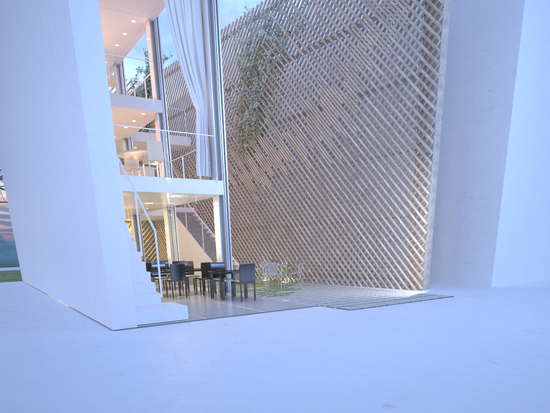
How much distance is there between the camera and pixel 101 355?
2.58m

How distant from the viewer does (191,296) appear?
5.68m

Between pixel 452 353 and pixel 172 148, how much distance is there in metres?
8.80

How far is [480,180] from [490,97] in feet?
3.08

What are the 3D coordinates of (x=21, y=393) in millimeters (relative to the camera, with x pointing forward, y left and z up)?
(1867, 1154, -795)

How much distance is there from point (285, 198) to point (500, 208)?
322cm

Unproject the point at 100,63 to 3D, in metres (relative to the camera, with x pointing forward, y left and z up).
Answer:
(3.63, 1.19, 0.90)

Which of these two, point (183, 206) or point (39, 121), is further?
point (183, 206)

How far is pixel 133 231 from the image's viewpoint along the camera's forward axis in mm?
9271

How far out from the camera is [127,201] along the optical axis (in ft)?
22.1

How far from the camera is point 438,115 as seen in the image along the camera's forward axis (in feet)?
19.7

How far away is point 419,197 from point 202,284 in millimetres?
2907

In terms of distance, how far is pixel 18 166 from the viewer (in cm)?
730

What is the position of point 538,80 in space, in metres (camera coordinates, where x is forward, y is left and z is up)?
(6.49, -3.24, 1.42)

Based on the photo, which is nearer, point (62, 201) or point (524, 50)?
point (62, 201)

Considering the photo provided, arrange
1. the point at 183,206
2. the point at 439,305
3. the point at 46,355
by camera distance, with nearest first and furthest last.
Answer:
the point at 46,355 → the point at 439,305 → the point at 183,206

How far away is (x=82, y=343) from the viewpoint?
295 centimetres

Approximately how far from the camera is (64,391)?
1891 millimetres

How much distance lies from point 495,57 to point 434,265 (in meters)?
2.54

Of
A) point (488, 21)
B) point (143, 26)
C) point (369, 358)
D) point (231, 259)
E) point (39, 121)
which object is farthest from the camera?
point (143, 26)

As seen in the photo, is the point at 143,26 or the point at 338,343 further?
the point at 143,26

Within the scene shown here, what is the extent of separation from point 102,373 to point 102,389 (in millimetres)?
298

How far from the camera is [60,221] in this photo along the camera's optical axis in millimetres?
4802
